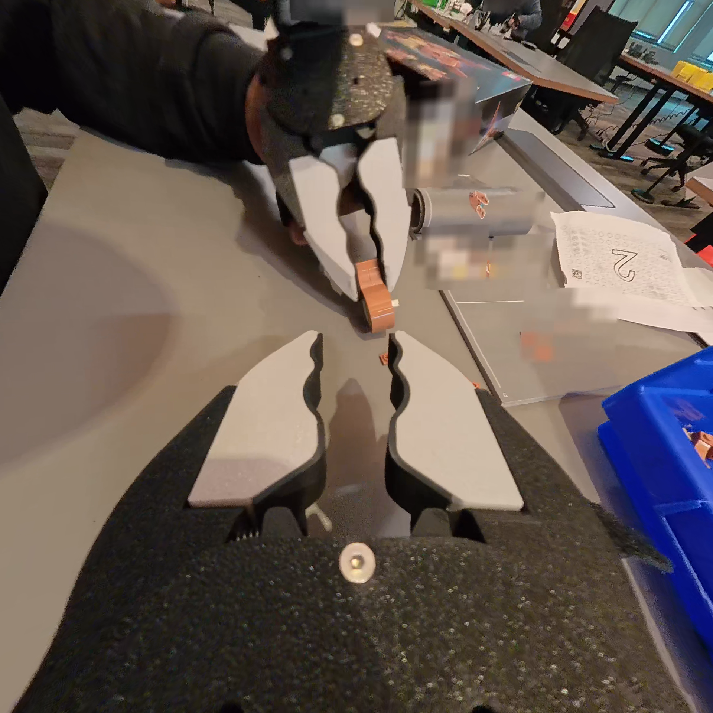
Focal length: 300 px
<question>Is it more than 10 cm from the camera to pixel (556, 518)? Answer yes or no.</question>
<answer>No</answer>
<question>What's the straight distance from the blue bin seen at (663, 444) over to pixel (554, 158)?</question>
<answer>58.6 cm</answer>
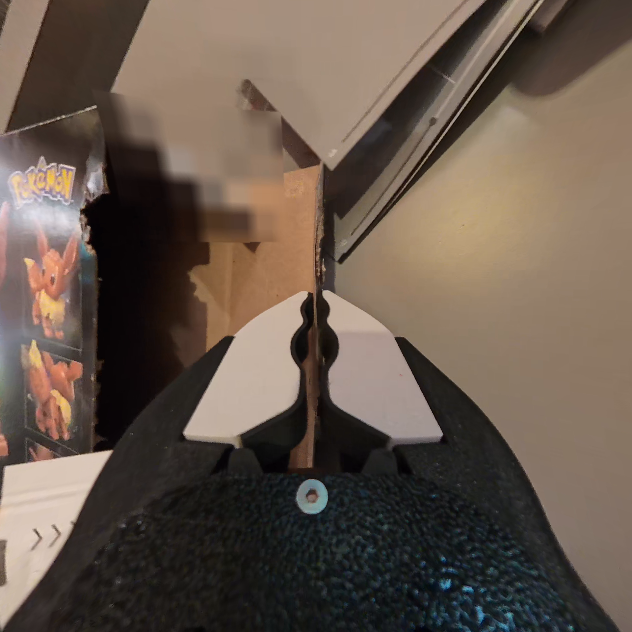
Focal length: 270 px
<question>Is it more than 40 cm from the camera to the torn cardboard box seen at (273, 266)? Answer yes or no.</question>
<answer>No</answer>
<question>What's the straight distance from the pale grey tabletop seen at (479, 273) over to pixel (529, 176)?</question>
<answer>5.2 cm</answer>
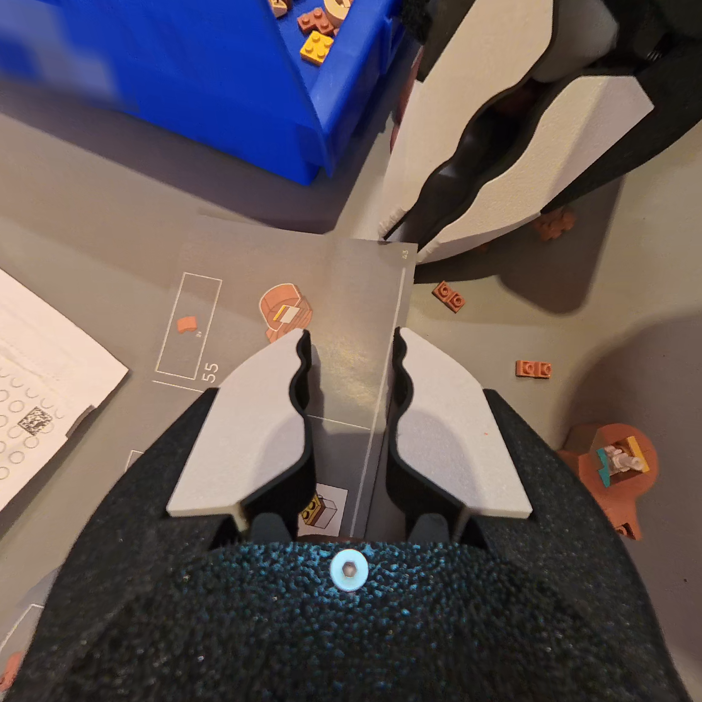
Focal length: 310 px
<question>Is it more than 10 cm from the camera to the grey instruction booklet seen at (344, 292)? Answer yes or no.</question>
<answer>Yes</answer>
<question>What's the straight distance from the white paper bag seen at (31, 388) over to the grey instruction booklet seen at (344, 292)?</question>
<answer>16.7 cm</answer>
